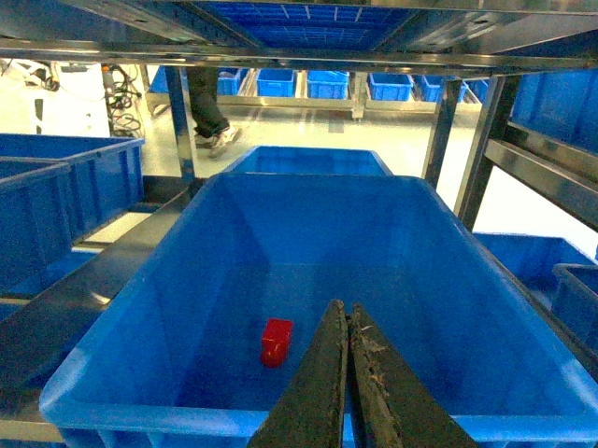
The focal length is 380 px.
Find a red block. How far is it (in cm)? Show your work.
Position in the image: (277, 343)
Endpoints: (272, 368), (278, 319)
Span in the image = √((278 - 272)² + (368 - 319)²) = 49 px
Physical span ≈ 5.7 cm
Depth = focal length × physical span / span in the image = 380 × 5.7 / 49 = 44.2 cm
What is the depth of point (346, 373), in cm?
8.3
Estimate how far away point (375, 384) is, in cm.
7.1
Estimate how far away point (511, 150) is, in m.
0.798
